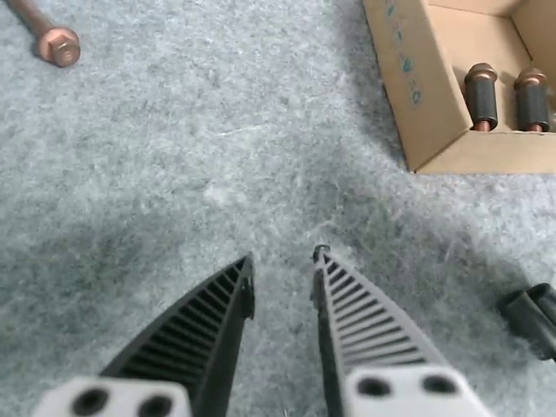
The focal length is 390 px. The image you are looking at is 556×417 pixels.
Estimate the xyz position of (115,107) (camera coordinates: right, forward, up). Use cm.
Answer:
(-8.5, 20.5, 5.2)

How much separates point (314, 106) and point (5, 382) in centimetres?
20.3

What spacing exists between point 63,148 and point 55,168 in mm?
11

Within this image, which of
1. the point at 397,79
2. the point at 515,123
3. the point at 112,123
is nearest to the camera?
the point at 112,123

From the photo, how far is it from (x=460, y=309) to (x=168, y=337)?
0.177 meters

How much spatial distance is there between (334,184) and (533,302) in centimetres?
12.4

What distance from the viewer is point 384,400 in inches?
2.96

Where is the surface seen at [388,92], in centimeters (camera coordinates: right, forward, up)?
(7.3, 26.1, 7.6)

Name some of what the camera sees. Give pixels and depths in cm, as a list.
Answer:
- bolt (49, 37): 19.2 cm
- box (409, 78): 24.0 cm
- dark sleeves (528, 314): 21.0 cm

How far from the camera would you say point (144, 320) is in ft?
0.556

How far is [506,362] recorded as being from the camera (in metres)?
0.209

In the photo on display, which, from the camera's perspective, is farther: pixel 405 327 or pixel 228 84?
pixel 228 84

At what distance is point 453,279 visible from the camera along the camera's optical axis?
0.221 meters

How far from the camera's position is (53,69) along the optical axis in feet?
0.668

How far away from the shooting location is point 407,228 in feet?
0.741

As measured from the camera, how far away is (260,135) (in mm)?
223

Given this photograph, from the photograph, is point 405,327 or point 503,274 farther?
point 503,274

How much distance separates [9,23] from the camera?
0.679ft
